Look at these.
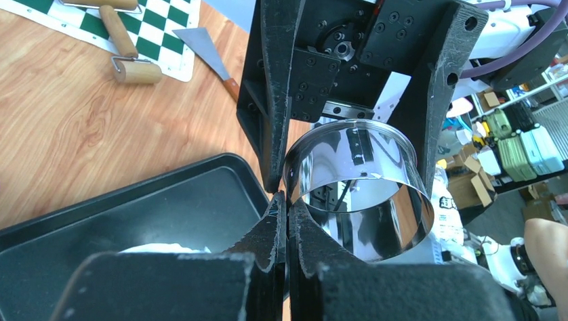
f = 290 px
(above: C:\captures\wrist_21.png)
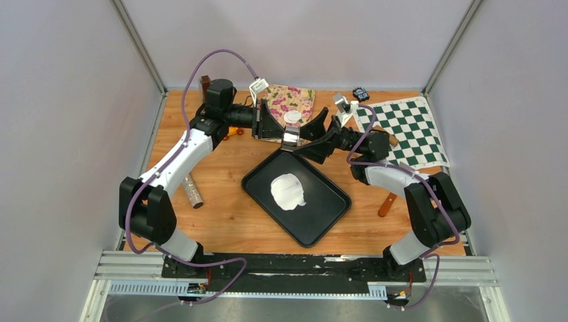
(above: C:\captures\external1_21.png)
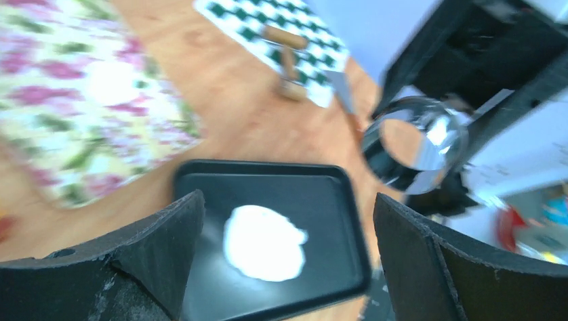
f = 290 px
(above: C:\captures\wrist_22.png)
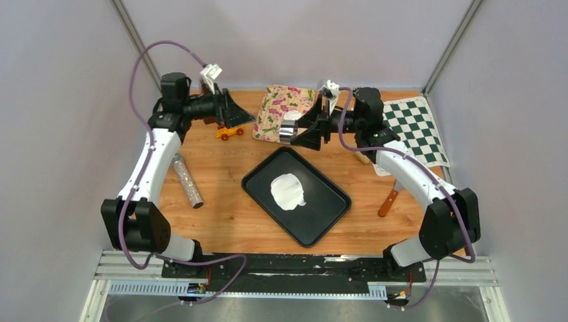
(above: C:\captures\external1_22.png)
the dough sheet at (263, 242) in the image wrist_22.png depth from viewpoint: 18.1 inches
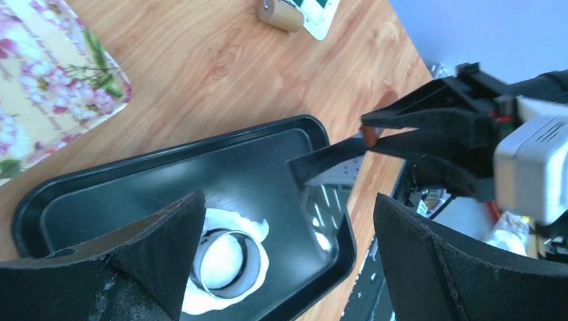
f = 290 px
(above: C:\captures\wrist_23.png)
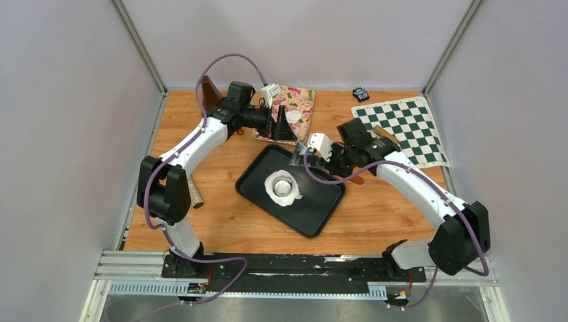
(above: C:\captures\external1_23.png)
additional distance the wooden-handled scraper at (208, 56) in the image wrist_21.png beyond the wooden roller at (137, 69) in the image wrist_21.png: 5.7 inches
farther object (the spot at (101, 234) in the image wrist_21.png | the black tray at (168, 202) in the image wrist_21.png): the black tray at (168, 202) in the image wrist_21.png
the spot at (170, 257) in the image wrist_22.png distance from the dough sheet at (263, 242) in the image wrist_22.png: 14.4 inches
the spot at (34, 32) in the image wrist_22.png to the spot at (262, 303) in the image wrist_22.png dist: 19.3 inches
